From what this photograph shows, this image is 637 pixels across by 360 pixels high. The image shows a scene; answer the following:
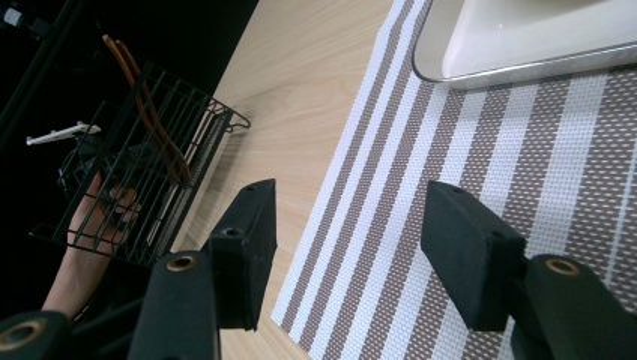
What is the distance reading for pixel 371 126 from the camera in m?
0.216

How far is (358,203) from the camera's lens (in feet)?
0.645

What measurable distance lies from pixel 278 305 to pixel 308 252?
0.041 metres

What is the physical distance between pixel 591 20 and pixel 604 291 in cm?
12.5

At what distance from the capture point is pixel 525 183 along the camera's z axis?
0.413 ft

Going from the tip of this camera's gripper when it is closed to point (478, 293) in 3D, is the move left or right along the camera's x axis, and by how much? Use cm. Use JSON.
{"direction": "right", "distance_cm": 2.7}

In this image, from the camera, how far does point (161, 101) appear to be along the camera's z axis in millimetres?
1136

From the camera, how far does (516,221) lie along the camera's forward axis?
123mm

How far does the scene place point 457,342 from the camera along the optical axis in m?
0.122

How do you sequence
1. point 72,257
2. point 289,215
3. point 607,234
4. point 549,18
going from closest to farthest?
point 607,234, point 549,18, point 289,215, point 72,257

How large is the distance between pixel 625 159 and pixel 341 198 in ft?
0.446

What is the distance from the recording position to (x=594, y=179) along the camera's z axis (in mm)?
109

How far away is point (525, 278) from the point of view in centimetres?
6.8

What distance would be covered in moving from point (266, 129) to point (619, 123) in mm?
301

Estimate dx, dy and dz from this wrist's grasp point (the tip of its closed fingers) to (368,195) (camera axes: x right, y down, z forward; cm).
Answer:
(2.1, 0.0, 8.0)

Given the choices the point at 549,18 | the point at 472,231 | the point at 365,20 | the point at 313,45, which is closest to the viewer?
the point at 472,231

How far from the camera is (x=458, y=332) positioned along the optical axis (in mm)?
123

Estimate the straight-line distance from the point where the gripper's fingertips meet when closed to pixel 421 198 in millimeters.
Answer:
65

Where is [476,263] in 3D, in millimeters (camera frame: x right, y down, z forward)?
(36, 19, 73)

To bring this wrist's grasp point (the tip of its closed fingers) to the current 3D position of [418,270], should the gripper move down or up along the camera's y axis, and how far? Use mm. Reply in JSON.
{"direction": "down", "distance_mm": 32}

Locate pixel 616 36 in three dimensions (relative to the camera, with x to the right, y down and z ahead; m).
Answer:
(0.110, -0.053, 0.120)

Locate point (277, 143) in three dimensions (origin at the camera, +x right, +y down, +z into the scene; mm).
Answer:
(-40, -37, 324)

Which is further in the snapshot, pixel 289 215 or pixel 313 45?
pixel 313 45

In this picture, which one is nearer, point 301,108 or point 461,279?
point 461,279

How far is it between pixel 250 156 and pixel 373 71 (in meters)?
0.181

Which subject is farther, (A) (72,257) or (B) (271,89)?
(A) (72,257)
